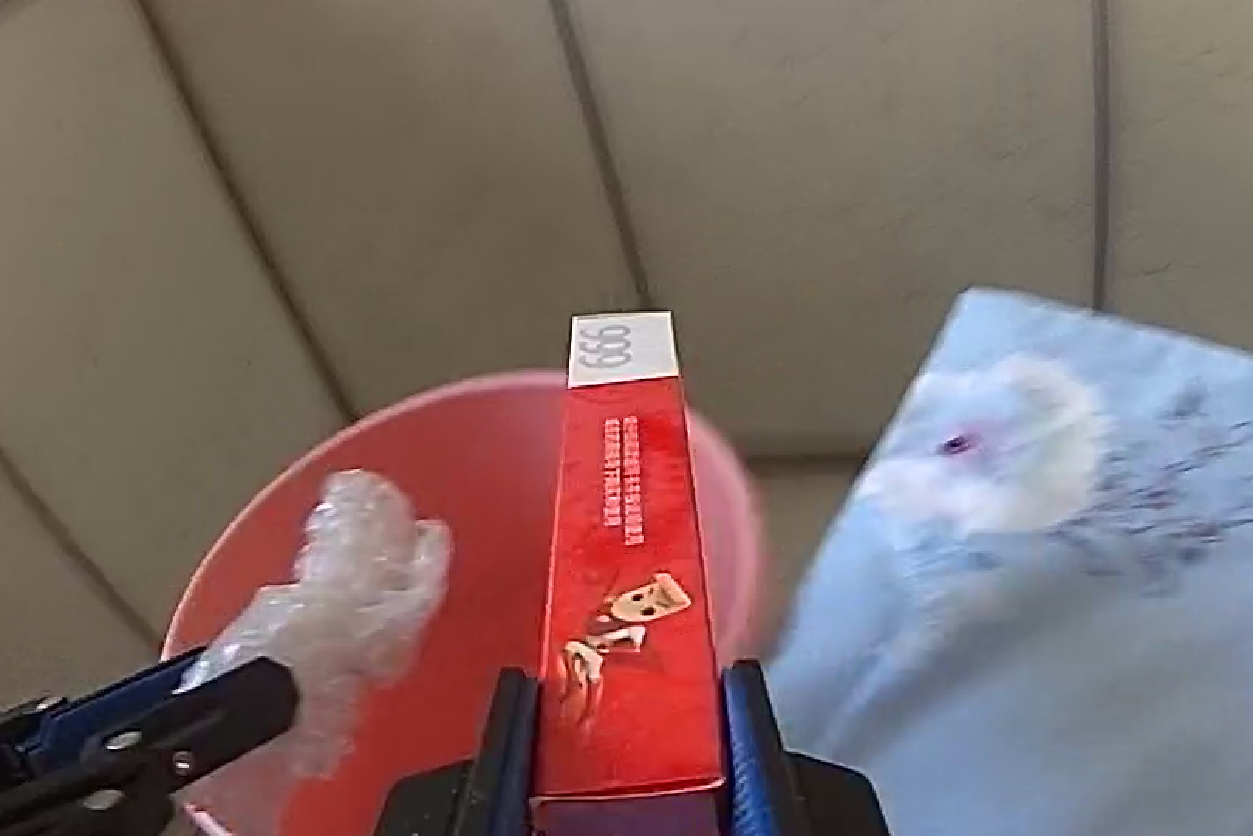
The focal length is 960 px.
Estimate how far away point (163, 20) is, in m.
0.729
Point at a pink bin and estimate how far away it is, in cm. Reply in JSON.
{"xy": [471, 451], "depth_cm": 40.6}
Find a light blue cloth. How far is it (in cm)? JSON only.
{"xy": [1150, 626], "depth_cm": 24.4}
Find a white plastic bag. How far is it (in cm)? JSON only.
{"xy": [342, 626], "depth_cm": 21.9}
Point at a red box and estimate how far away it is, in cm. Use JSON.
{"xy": [625, 729], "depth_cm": 11.1}
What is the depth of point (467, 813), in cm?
9.0
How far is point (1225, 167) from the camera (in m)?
0.605
